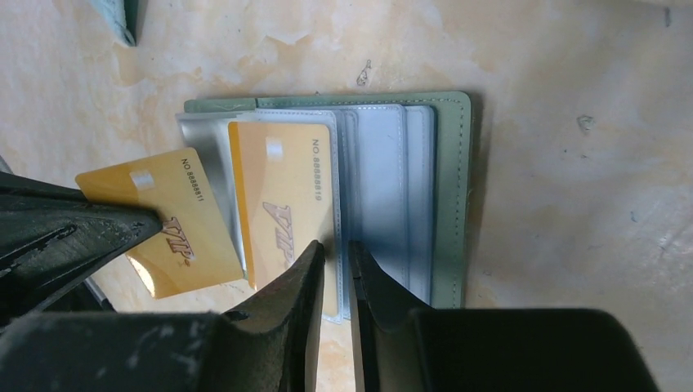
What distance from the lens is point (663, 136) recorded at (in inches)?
3.74

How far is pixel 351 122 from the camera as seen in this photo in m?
0.134

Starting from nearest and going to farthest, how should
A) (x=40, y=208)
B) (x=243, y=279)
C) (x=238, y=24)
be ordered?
(x=40, y=208)
(x=238, y=24)
(x=243, y=279)

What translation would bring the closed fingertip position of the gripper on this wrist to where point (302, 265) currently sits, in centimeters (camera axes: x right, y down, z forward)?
(-1.0, 0.1, -3.6)

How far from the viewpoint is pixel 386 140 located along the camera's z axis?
129 millimetres

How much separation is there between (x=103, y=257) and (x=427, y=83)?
17.2 centimetres

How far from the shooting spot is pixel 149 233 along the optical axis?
0.582ft

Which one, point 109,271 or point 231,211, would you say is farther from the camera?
point 109,271

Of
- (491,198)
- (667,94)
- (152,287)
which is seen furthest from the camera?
(152,287)

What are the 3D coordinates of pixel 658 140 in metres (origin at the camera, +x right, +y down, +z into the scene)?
(0.085, -0.016, 0.096)

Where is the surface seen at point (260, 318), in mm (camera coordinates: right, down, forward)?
(-18, 25, 72)

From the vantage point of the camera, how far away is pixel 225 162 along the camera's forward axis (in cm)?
17.9

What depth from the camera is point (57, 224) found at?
0.518 feet

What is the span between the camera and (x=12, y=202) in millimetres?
148

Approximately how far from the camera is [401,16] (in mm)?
128

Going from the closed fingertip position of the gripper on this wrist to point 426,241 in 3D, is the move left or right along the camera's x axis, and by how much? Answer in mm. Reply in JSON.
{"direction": "right", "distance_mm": 34}

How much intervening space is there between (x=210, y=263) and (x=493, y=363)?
7.43 inches

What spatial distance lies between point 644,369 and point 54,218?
0.661 feet

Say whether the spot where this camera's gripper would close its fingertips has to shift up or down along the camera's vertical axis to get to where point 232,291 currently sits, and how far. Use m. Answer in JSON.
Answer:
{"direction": "down", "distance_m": 0.039}

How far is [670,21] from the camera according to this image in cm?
9.0

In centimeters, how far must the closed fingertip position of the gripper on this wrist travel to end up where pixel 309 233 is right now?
1.4

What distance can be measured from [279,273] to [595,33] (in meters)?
0.151

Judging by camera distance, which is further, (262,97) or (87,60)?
(87,60)

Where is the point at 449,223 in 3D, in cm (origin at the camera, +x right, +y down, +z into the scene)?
(3.8, 0.9, 13.0)

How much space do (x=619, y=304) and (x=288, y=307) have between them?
103 millimetres

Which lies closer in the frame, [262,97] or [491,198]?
[491,198]

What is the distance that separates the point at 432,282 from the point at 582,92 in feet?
0.268
